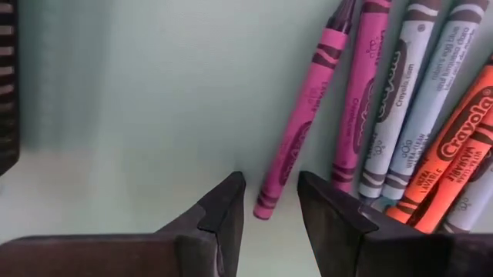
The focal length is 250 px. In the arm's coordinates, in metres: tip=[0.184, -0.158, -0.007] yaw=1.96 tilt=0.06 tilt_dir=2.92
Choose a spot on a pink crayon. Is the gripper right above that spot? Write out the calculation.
Pink crayon: pixel (299, 142)
Where the gripper would land: (271, 184)
Gap right in the picture ≈ 0.008 m
Gap up in the picture ≈ 0.023 m
Picture right, in the arm's axes = (cos(yaw), sin(yaw)) = (cos(1.96), sin(1.96)) = (-0.379, 0.925)
Picture up, in the arm's axes = (-sin(yaw), cos(yaw)) = (-0.925, -0.379)
Move = gap right * picture right + gap up * picture up = 0.008 * (-0.379, 0.925) + 0.023 * (-0.925, -0.379) = (-0.024, -0.001) m
Goal = tip + move = (0.184, -0.158) + (-0.024, -0.001) = (0.160, -0.159) m
Length of the move = sqrt((-0.024)^2 + (-0.001)^2) = 0.024 m
Lined up (within 0.02 m)? 0.024 >= 0.02, so no
